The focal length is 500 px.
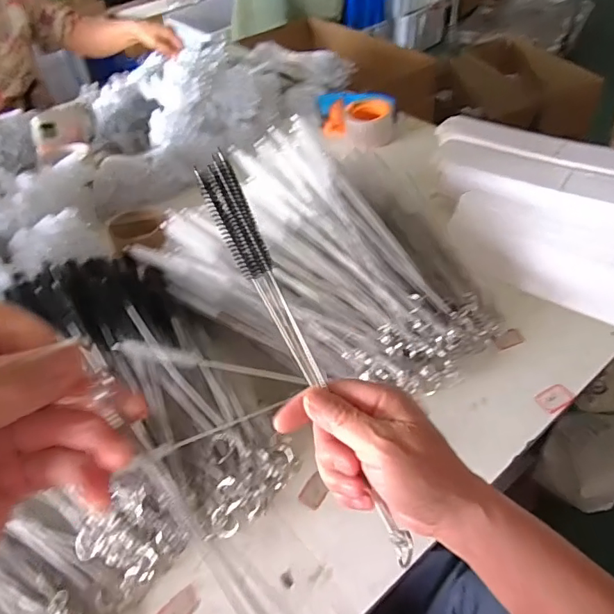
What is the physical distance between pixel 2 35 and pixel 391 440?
1.170m

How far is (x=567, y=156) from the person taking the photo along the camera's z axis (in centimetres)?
70.4

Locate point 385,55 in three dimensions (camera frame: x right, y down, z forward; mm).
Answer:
(228, -735, 1466)

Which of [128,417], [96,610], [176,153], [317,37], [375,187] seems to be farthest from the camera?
[317,37]

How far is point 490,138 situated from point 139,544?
0.695 meters

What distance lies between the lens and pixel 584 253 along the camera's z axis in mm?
611

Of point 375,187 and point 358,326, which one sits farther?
point 375,187

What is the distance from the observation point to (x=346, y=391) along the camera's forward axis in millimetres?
350

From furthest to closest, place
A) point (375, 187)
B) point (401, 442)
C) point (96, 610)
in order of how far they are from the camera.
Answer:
1. point (375, 187)
2. point (96, 610)
3. point (401, 442)

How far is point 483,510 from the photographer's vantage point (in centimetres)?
30.4

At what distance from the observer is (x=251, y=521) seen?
0.472 meters

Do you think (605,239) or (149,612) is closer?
(149,612)

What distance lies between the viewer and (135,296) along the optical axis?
550 mm

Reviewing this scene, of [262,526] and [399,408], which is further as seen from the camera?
[262,526]

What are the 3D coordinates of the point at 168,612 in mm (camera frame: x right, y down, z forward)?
(-118, 260, 426)

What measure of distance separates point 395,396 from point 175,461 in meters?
0.238

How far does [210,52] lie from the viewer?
0.841 meters

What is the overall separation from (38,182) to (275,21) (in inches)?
46.63

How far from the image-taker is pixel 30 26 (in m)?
1.104

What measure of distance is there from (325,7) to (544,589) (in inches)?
65.44

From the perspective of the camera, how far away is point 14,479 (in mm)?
211

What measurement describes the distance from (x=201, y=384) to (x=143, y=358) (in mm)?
66

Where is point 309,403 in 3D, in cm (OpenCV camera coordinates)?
(0.2, 6.6, 34.0)
